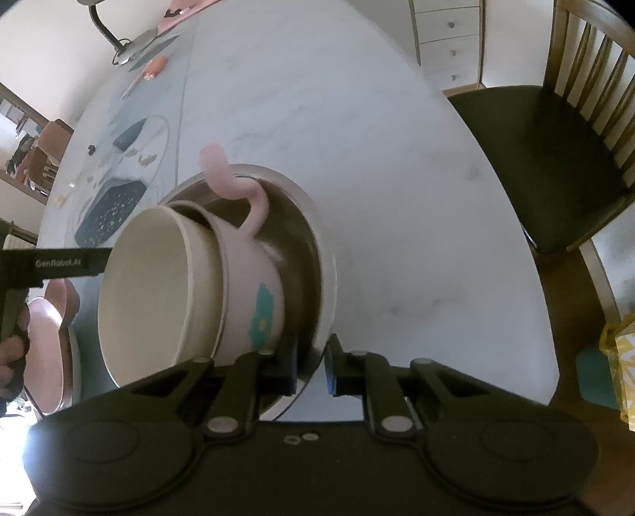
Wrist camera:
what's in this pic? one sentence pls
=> A black gripper is over a pale marbled table, by a metal bowl that holds a pink-handled mug and a cream bowl.
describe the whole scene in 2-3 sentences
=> A wrist-view shot looks over a white marble-look table with a metal bowl holding a pink-handled mug and a cream bowl, and pink dishes off to the left. A wooden chair with a dark seat stands to the right, near a white drawer unit. Black gripper jaws fill the bottom of the frame, and part of another black gripper-like tool labelled GenRobot.AI comes in from the left.
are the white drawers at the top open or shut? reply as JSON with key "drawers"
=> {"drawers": "shut"}
Camera-to-cream bowl located at (151, 293) range?
=> Approx. 0.157 metres.
